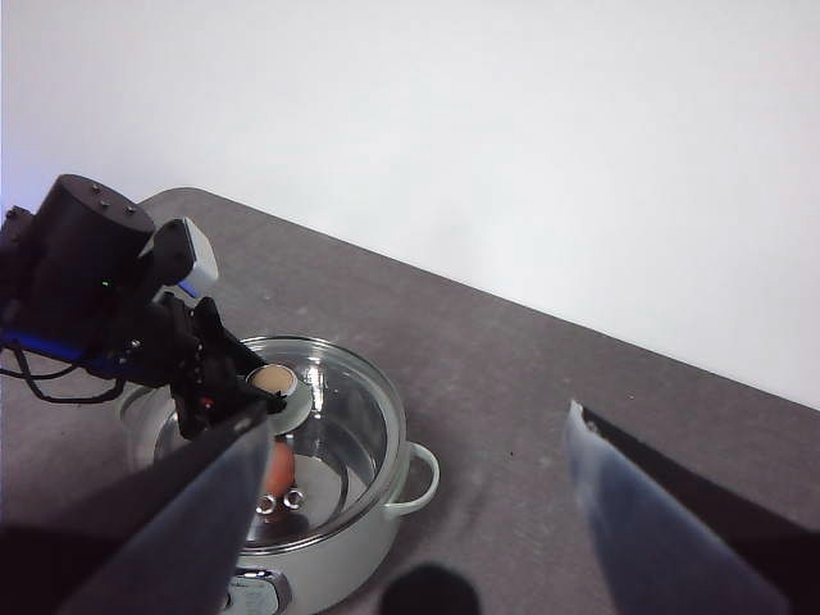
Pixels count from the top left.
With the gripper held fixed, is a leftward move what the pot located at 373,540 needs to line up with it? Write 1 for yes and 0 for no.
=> 0
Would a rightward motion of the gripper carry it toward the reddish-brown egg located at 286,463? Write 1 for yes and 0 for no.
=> 0
